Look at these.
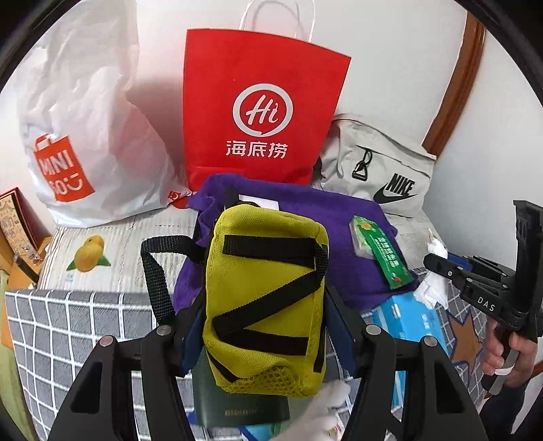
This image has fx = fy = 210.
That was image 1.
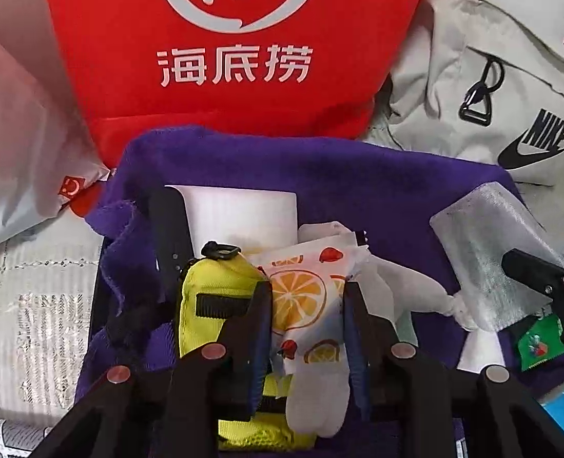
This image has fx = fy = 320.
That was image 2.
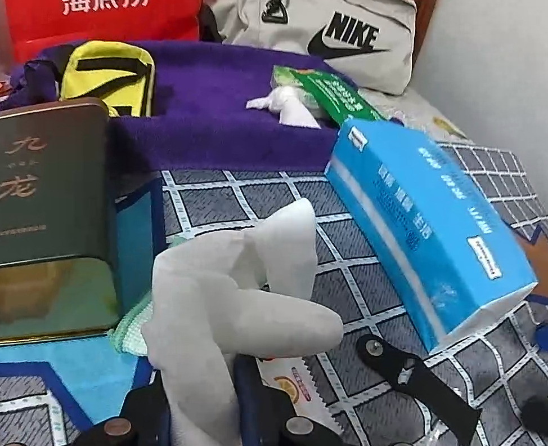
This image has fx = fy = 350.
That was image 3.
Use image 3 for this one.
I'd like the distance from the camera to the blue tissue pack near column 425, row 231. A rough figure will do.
178 millimetres
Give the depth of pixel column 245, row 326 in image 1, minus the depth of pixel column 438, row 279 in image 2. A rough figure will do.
-122 millimetres
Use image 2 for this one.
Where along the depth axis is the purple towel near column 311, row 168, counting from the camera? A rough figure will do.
227 millimetres
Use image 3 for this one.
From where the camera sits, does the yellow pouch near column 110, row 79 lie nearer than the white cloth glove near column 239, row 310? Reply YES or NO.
NO
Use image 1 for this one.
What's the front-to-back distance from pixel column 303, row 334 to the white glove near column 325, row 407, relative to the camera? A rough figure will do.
65 millimetres
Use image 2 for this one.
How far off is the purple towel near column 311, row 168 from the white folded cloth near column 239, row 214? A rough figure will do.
75 millimetres
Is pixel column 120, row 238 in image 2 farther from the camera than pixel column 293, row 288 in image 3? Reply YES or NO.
YES
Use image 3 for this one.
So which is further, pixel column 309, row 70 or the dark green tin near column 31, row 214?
Pixel column 309, row 70
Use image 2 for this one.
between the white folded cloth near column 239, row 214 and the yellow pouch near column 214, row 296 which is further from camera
The white folded cloth
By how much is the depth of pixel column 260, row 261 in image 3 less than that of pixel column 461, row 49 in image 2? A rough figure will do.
70 millimetres
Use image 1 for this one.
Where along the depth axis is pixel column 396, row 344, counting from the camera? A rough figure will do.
67 millimetres
